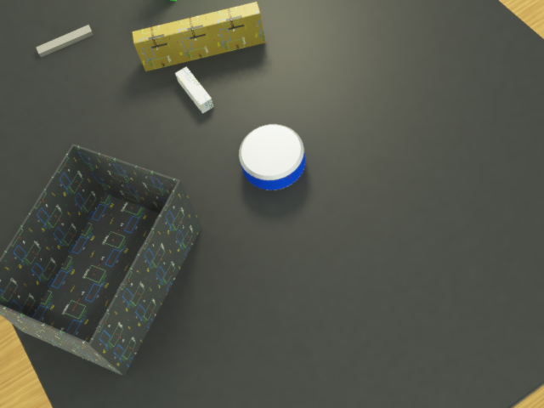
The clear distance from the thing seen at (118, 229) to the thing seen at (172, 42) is 21 cm.
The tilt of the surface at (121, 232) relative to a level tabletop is 0°.
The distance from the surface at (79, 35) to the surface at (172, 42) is 18 cm.
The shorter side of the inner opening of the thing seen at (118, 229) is 14 cm.
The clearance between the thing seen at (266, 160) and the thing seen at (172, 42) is 16 cm.
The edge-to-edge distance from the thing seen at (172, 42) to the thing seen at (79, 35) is 10 cm.
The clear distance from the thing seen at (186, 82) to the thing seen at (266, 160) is 9 cm.
